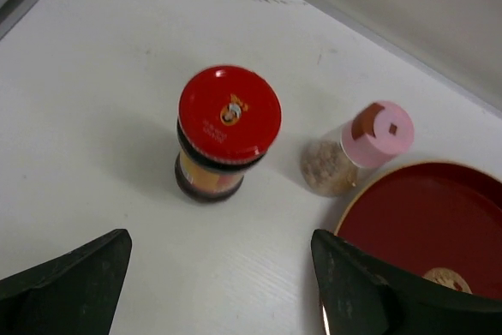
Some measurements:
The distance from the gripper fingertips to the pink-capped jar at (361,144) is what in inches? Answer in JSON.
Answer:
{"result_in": 6.7}
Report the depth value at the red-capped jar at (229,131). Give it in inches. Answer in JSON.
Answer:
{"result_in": 8.1}
